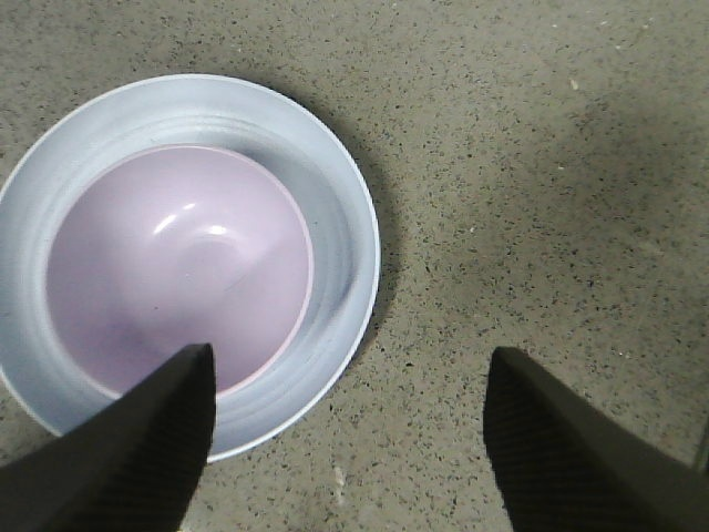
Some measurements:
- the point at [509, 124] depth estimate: 14.3 in
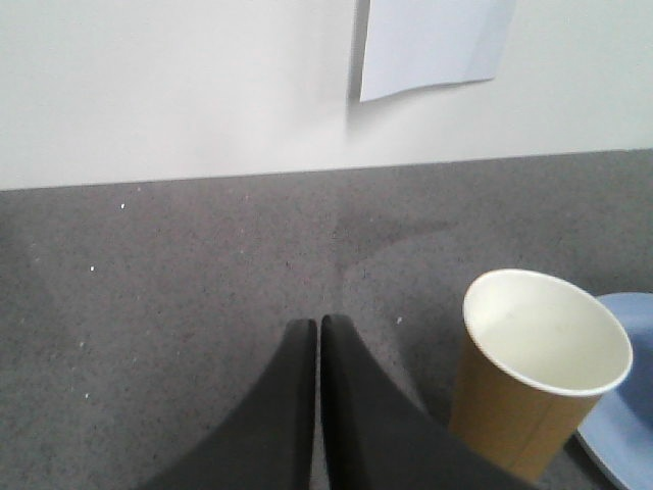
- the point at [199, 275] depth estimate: 19.4 in
